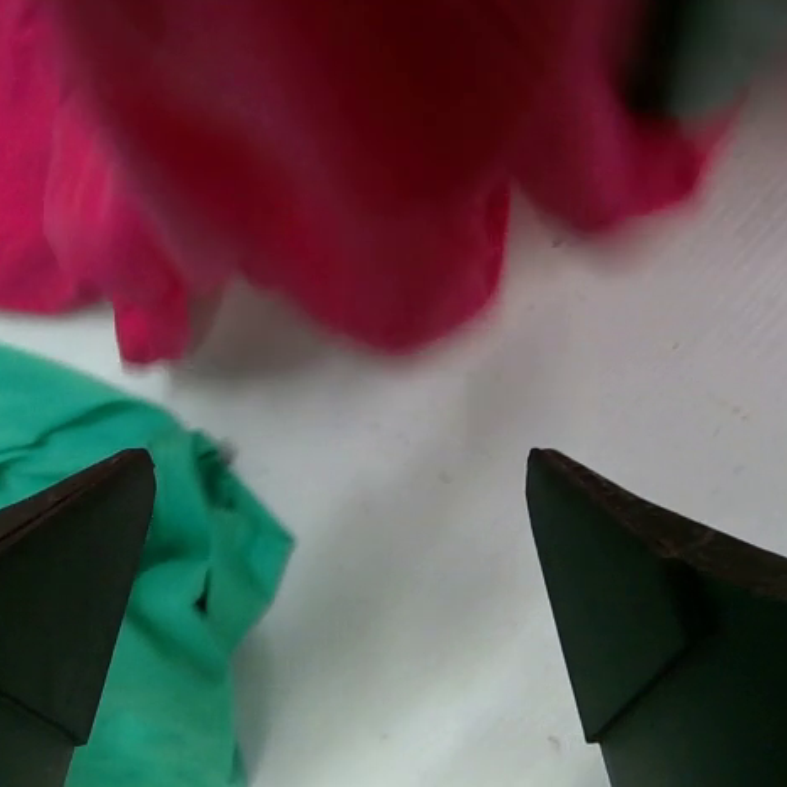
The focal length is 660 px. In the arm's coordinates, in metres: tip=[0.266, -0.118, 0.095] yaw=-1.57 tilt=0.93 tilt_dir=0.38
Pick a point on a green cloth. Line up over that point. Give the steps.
Green cloth: pixel (2, 465)
Going straight down, the gripper lands at: (448, 429)
Error right in the image ~ -0.210 m
Error up in the image ~ -0.025 m
Image right, in the arm's axes = (cos(yaw), sin(yaw)) = (cos(-1.57), sin(-1.57)) = (0.001, -1.000)
Image up, in the arm's axes = (-sin(yaw), cos(yaw)) = (1.000, 0.001)
Move = error right * image right + error up * image up = -0.210 * (0.001, -1.000) + (-0.025) * (1.000, 0.001) = (-0.025, 0.210) m
New position = tip + move = (0.266, -0.118) + (-0.025, 0.210) = (0.241, 0.092) m
Distance to move = sqrt((-0.025)**2 + 0.210**2) = 0.211 m
Lined up before the move (within 0.02 m)? 0.211 >= 0.02, so no
